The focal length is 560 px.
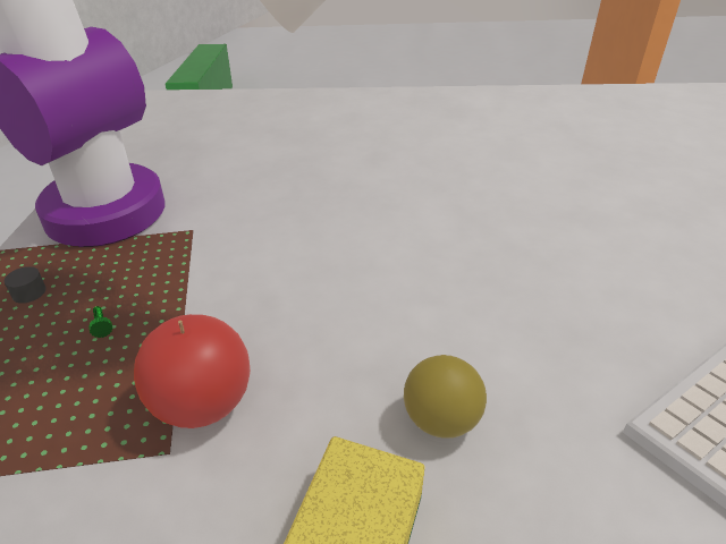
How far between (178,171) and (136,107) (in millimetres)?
158

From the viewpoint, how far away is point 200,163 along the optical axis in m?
0.738

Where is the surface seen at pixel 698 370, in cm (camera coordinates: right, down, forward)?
(24.8, 7.3, 44.0)

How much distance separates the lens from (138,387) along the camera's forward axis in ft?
1.227

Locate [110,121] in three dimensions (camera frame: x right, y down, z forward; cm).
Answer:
(-25.5, -15.2, 54.9)

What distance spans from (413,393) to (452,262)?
0.213m

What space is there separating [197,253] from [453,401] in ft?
1.078

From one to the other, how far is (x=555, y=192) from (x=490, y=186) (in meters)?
0.073

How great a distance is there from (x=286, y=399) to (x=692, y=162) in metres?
0.597

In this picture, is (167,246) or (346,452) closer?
(346,452)

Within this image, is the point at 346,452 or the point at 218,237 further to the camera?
the point at 218,237

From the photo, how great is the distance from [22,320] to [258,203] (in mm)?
279

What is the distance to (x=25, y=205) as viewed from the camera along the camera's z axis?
2.418 metres

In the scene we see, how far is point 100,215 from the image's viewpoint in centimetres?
57.1

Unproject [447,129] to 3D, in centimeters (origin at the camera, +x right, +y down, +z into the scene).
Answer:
(11.9, -20.3, 81.2)

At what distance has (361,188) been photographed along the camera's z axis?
683mm

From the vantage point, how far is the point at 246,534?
34.7cm

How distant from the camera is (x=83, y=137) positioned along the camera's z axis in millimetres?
534

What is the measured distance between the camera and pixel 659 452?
390 mm

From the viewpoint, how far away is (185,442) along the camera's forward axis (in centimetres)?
39.8
